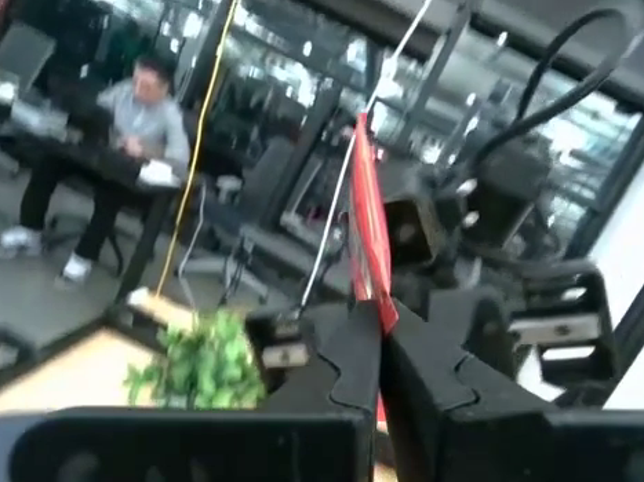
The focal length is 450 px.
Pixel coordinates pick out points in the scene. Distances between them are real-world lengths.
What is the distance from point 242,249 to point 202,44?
2557mm

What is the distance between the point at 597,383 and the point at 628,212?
3527 mm

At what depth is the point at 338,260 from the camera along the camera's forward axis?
1.174 meters

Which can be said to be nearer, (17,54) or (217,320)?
(217,320)

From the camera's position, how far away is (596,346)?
0.198m

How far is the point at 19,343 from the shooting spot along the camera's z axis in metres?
0.571

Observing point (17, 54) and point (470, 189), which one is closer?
point (470, 189)

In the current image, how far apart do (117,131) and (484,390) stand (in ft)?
8.068

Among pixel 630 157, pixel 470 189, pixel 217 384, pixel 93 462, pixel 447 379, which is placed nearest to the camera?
pixel 93 462

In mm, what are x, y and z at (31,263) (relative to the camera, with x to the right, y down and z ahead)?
(-1499, 118, 2340)

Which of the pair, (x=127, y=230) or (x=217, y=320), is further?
(x=127, y=230)

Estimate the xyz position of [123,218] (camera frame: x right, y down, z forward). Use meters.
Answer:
(-1.115, -0.128, 2.548)

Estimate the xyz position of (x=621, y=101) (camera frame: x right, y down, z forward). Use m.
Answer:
(2.202, -1.030, 3.183)

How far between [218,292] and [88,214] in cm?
98.7

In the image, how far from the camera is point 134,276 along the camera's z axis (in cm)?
223.6

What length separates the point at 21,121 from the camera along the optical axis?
183.7cm

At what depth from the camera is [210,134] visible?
357.2 cm

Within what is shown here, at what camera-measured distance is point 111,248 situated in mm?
2646

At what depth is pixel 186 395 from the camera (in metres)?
0.540

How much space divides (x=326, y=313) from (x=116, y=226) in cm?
258.6

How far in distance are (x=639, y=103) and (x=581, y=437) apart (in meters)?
3.903

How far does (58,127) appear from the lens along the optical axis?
194.4 centimetres

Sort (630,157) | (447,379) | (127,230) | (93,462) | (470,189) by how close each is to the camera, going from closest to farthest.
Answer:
1. (93,462)
2. (447,379)
3. (470,189)
4. (127,230)
5. (630,157)
